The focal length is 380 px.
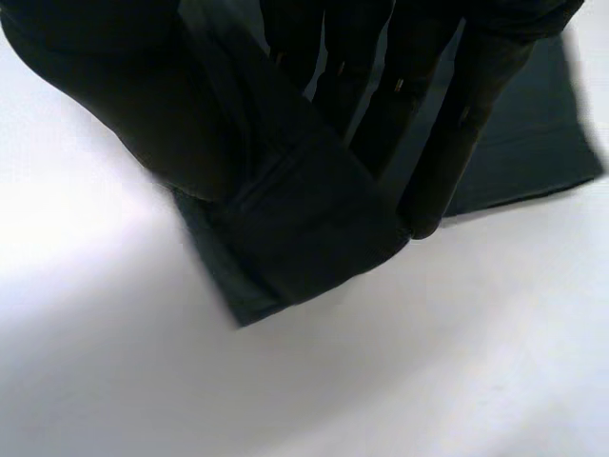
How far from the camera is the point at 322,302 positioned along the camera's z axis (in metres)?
0.214
